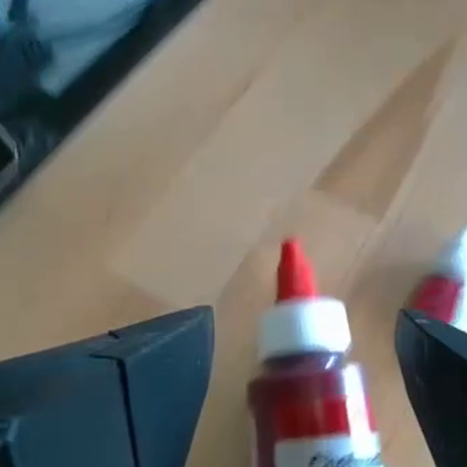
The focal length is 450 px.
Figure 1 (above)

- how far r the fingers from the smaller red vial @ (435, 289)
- 2.3 inches
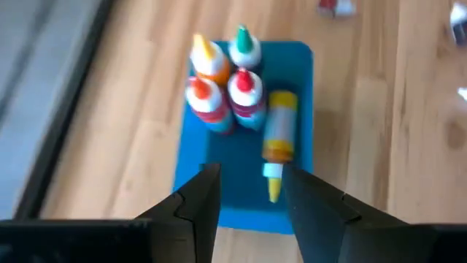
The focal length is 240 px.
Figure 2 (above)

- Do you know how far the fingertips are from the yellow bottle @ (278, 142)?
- 5.4 inches
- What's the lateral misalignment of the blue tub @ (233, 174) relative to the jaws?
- Left by 0.5 inches
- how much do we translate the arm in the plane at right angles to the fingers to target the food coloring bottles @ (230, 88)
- Left by 0.6 inches, up by 0.8 inches
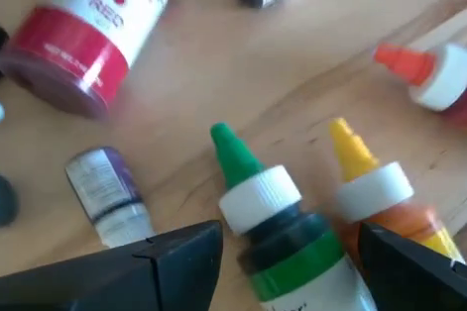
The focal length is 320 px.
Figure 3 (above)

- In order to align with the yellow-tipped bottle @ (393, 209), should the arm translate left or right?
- Right
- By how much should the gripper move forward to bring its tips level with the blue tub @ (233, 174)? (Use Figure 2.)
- 5.7 inches
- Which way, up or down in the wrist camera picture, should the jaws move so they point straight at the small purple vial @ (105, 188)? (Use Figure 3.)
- Up
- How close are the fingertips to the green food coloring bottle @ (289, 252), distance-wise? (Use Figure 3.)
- 0.6 inches
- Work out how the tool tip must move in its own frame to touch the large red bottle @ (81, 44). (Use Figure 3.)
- Left by 2.8 inches, up by 2.4 inches, forward by 0.6 inches
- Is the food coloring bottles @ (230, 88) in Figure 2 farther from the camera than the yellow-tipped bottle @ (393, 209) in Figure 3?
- Yep
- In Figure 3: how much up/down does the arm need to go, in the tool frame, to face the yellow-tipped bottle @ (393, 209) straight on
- Up by 0.3 inches
